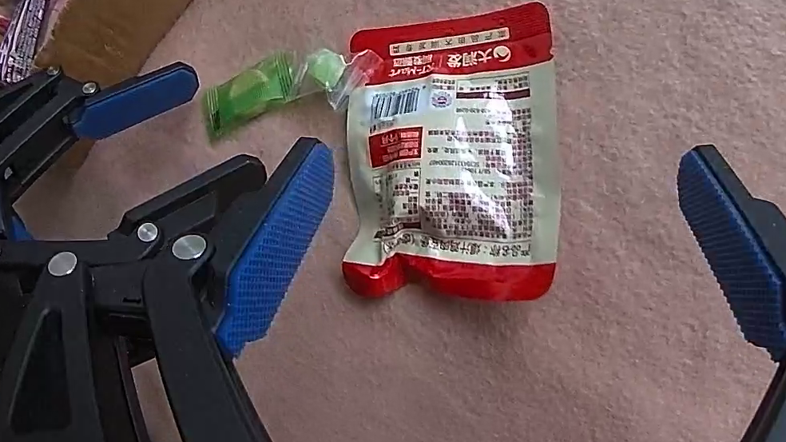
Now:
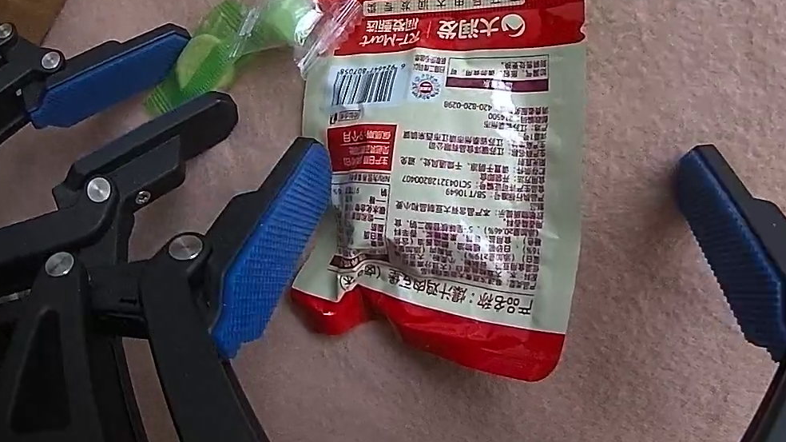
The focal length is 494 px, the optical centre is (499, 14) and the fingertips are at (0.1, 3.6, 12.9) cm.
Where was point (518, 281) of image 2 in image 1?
[519, 232]
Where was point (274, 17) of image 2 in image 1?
[314, 69]
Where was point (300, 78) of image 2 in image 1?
[337, 109]
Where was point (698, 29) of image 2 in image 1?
[641, 39]
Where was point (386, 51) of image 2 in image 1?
[409, 78]
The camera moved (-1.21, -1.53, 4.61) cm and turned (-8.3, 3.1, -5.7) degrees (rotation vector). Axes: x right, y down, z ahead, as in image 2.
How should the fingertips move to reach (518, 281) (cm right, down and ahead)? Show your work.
Match in image 1: (519, 232)
Lens distortion: too large to triangulate
Depth by eye ≈ 10.0 cm
Right of the camera ≈ 0.4 cm
Down from the camera ≈ 6.0 cm
Offset = (right, down, depth) - fingertips = (0.4, 6.0, 10.0) - (0.1, 3.6, 12.9) = (0.3, 2.4, -2.9) cm
Between the fingers? maybe
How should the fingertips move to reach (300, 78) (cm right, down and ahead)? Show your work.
Match in image 1: (337, 109)
Lens distortion: small
Corrected for the turn = (337, 109) rotated by (8.3, -3.1, 5.7) degrees = (304, 20)
Parallax in y = 20 - 78 = -58 px
Pixels from centre = 20 - 14 = 6 px
Depth = (focal length · move down - pixels from centre · move ahead) / parallax = (494 · (-1.53) - 6 · 4.61) / (-58) = (-755.82 - 27.66) / (-58) = -783.48 / (-58) = 13.5 cm
Right of the camera ≈ -5.8 cm
Down from the camera ≈ 1.9 cm
Offset = (right, down, depth) - fingertips = (-5.8, 1.9, 13.5) - (0.1, 3.6, 12.9) = (-5.9, -1.7, 0.6) cm
Between the fingers? no
